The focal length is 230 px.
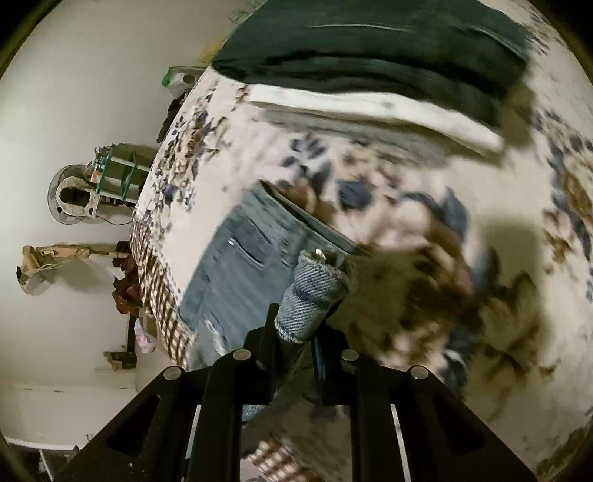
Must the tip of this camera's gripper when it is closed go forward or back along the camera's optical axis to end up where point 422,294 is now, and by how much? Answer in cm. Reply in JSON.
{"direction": "forward", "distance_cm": 9.0}

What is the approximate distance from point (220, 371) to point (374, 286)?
0.724 feet

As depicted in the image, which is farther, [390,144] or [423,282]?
[390,144]

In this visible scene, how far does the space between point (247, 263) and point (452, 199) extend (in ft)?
1.015

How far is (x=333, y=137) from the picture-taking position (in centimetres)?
30.5

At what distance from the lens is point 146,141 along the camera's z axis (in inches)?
61.70

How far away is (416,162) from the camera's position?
236 mm

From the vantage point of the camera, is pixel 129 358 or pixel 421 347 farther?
pixel 129 358

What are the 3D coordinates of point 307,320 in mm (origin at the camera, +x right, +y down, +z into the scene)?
(5, 28, 89)

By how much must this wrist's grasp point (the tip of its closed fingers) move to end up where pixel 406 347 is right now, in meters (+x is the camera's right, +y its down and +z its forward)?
(0.125, 0.072, 0.090)

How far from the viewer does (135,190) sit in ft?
4.928

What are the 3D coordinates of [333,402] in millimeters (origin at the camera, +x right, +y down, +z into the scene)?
(13, 52, 65)

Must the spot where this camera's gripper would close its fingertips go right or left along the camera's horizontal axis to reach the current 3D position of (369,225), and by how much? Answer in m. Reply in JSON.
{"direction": "right", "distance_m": 0.090}

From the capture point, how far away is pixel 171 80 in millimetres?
1169

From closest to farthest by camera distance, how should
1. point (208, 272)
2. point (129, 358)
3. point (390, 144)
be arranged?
1. point (390, 144)
2. point (208, 272)
3. point (129, 358)

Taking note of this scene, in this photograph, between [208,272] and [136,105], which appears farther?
[136,105]

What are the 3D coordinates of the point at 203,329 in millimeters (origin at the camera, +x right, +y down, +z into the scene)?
(-185, 159, 418)

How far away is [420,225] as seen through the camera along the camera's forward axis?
22.9cm

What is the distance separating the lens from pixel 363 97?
182mm

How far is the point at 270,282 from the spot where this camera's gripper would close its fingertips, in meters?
0.207

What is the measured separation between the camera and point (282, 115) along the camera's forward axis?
0.317 metres

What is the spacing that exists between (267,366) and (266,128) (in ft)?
1.374

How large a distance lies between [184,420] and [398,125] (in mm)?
295

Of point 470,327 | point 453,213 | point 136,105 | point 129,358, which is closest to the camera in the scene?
point 470,327

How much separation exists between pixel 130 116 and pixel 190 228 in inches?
71.62

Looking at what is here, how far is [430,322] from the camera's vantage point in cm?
20.9

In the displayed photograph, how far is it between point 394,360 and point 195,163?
23.43 inches
